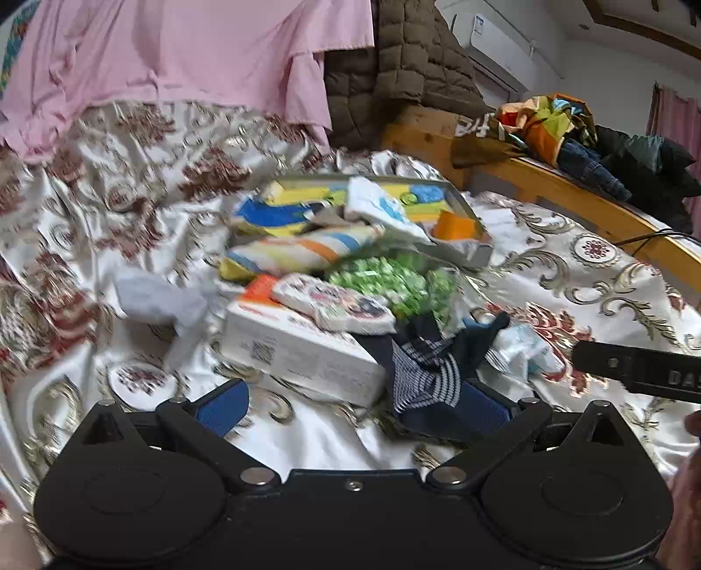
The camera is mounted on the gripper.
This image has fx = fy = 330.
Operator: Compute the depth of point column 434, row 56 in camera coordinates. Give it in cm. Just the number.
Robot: 83.5
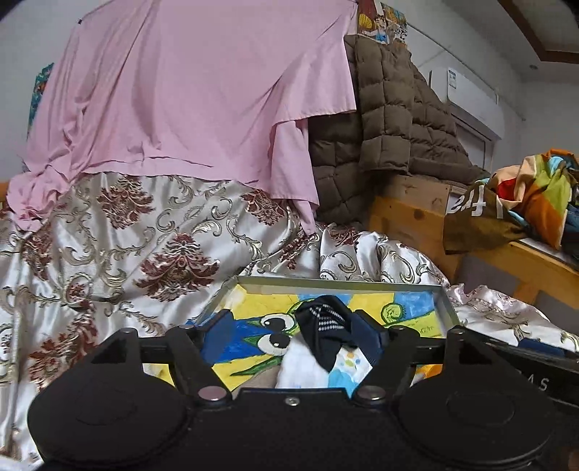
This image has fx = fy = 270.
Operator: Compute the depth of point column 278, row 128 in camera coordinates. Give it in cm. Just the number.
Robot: 74.5
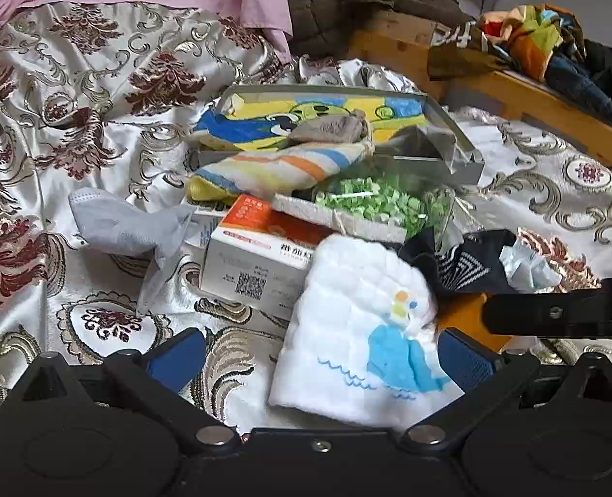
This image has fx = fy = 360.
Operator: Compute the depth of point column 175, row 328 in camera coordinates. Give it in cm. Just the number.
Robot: 19.0
